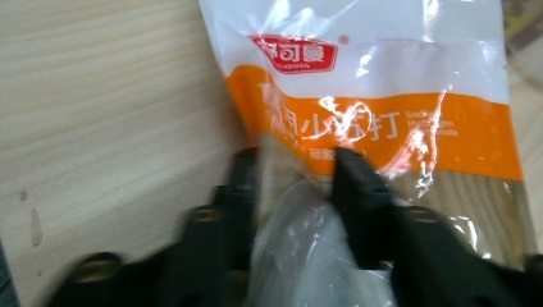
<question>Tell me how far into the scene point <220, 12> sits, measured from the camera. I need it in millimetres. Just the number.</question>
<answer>112</answer>
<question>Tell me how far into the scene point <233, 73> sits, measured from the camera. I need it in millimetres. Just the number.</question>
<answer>97</answer>
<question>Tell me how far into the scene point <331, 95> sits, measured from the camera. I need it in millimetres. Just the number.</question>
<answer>107</answer>
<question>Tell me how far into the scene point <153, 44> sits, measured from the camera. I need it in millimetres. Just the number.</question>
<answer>130</answer>
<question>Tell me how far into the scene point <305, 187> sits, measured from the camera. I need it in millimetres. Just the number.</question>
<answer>99</answer>
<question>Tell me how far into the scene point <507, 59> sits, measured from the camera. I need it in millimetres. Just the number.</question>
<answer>175</answer>
